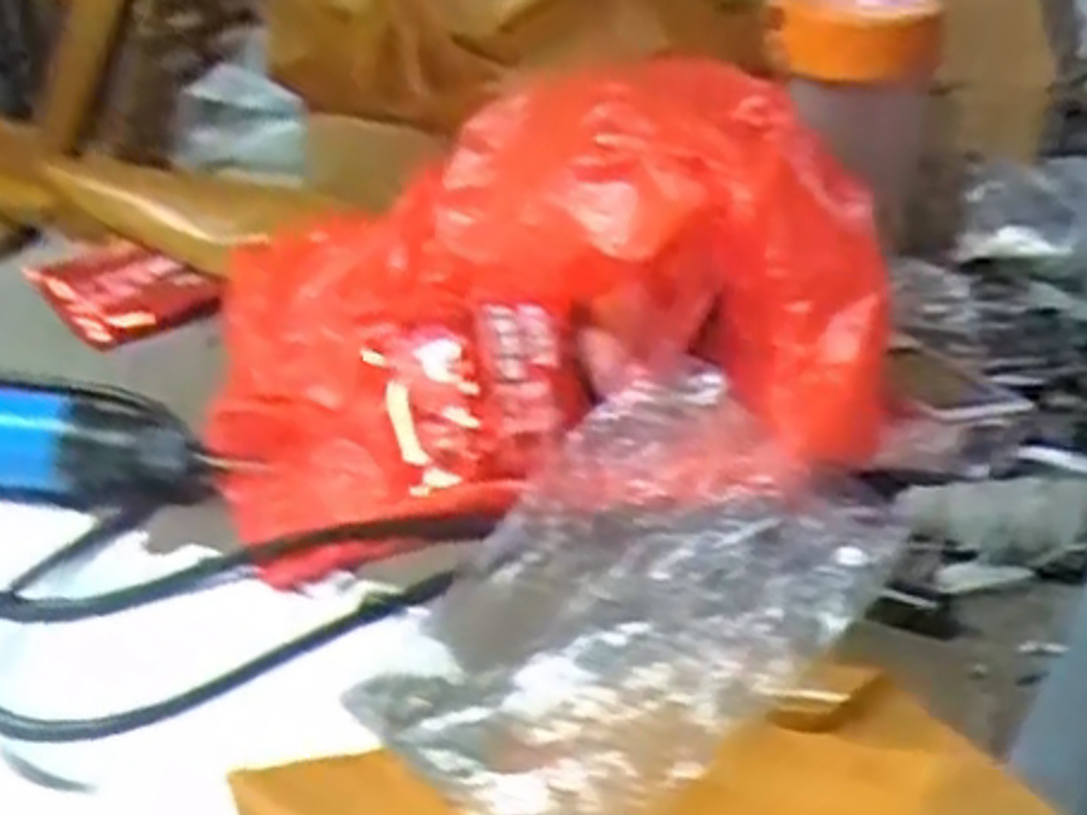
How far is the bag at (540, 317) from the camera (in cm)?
57.9
